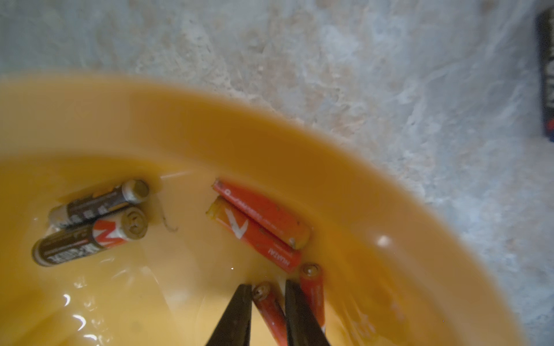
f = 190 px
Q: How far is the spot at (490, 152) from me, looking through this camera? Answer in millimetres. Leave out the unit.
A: 72
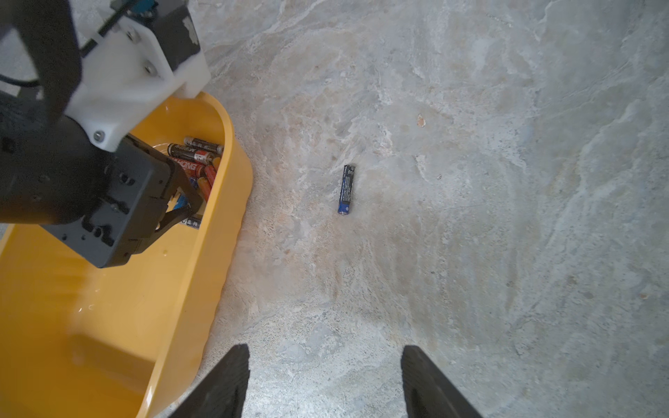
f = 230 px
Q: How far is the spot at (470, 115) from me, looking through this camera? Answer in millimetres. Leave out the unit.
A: 217
